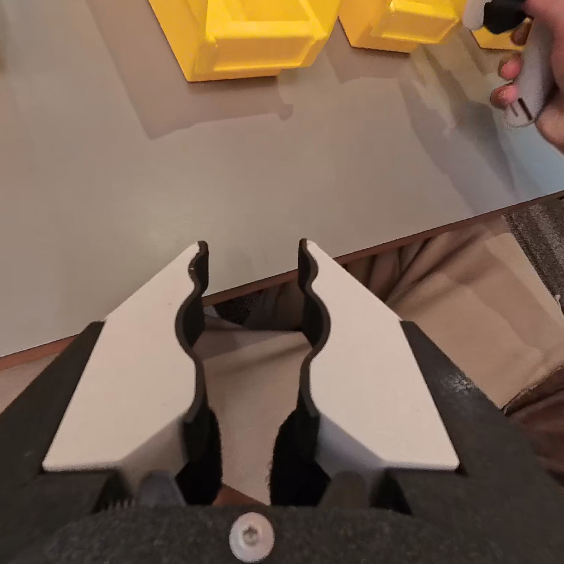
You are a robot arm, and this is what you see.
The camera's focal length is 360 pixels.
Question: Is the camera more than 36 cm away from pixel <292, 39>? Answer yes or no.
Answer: no

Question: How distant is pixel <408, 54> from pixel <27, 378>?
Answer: Roughly 45.5 cm.

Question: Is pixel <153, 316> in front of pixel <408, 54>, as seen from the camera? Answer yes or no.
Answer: yes

